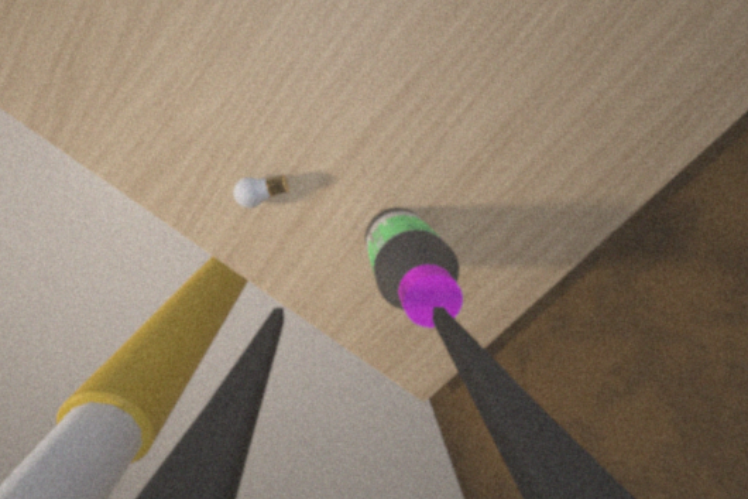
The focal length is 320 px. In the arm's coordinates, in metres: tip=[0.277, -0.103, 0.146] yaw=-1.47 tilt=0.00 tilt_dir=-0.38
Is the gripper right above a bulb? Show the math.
Bulb: at (258, 190)
Where the gripper would land: (347, 234)
Error right in the picture ≈ -0.065 m
Error up in the picture ≈ 0.040 m
Picture right, in the arm's axes = (cos(yaw), sin(yaw)) = (cos(-1.47), sin(-1.47)) = (0.101, -0.995)
Picture up, in the arm's axes = (-sin(yaw), cos(yaw)) = (0.995, 0.101)
Move = error right × picture right + error up × picture up = -0.065 × (0.101, -0.995) + 0.040 × (0.995, 0.101) = (0.033, 0.069) m
Target = tip + move = (0.277, -0.103) + (0.033, 0.069) = (0.310, -0.034) m
Distance to move = √(0.033² + 0.069²) = 0.076 m
Lined up (within 0.02 m)? 0.076 ≥ 0.02, so no
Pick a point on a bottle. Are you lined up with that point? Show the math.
Bottle: at (412, 265)
Where the gripper would land: (347, 234)
Error right in the picture ≈ 0.031 m
Error up in the picture ≈ 0.011 m (as if seen from straight overhead; perspective puts the point's pixel below the landing spot)
Picture right, in the arm's axes = (cos(yaw), sin(yaw)) = (cos(-1.47), sin(-1.47)) = (0.101, -0.995)
Picture up, in the arm's axes = (-sin(yaw), cos(yaw)) = (0.995, 0.101)
Move = error right × picture right + error up × picture up = 0.031 × (0.101, -0.995) + 0.011 × (0.995, 0.101) = (0.014, -0.030) m
Target = tip + move = (0.277, -0.103) + (0.014, -0.030) = (0.291, -0.133) m
Distance to move = √(0.014² + (-0.030)²) = 0.033 m
Lined up (within 0.02 m)? 0.033 ≥ 0.02, so no
